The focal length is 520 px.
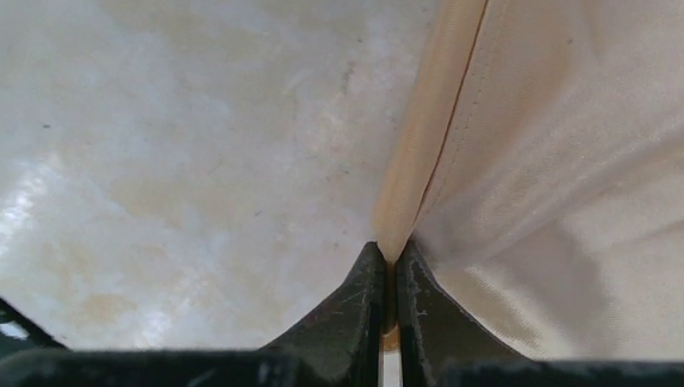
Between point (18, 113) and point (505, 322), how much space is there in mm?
192

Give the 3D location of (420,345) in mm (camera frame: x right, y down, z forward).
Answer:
(12, 23, 78)

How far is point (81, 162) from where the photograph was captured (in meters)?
0.203

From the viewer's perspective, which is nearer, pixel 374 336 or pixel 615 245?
pixel 374 336

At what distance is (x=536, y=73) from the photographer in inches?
5.97

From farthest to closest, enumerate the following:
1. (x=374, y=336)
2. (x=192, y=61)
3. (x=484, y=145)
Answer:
(x=192, y=61) → (x=484, y=145) → (x=374, y=336)

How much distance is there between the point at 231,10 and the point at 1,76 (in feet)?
0.298

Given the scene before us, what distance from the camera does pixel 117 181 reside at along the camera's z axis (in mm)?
202

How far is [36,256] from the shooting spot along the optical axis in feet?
0.725

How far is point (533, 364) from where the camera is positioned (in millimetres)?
32

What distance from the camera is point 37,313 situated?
23.1 centimetres

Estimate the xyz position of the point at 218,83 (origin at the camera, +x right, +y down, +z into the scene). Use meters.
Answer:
(-0.041, -0.037, 0.181)

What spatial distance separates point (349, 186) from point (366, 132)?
0.020 m

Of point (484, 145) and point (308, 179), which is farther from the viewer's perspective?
point (308, 179)

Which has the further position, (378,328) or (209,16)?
(209,16)

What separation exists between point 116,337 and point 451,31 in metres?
0.181

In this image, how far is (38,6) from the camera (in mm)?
186

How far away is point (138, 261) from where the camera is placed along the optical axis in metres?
0.212

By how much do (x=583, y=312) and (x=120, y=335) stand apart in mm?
183

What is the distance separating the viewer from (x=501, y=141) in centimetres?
15.8

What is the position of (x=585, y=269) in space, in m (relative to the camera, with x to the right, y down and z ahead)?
(0.082, 0.026, 0.166)

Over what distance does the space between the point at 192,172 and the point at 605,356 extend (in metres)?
0.165

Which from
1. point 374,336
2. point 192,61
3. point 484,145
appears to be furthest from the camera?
point 192,61
